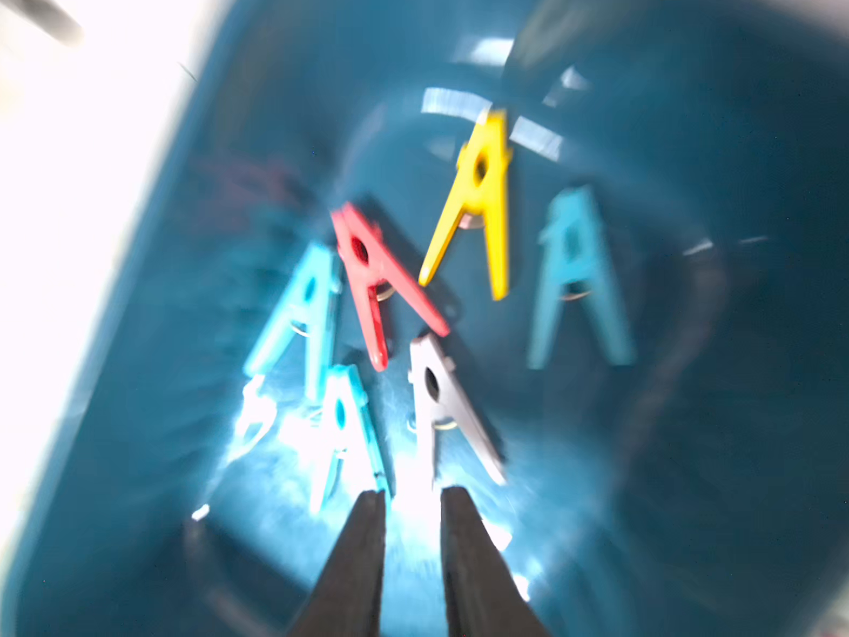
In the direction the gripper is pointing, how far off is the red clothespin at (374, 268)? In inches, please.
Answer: 2.7 in
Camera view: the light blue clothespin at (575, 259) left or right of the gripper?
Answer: right
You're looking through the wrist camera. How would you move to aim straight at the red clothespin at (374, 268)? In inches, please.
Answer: 0.7 in to the left and 1.6 in up
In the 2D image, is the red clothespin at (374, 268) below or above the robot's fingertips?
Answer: above
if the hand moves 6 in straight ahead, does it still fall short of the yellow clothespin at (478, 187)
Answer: no
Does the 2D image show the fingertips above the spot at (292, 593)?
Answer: yes
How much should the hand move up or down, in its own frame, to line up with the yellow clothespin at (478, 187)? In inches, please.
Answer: 2.6 in up
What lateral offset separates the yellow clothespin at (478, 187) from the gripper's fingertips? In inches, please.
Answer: 0.8 in to the right
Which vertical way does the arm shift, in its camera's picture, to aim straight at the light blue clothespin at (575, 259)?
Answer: up
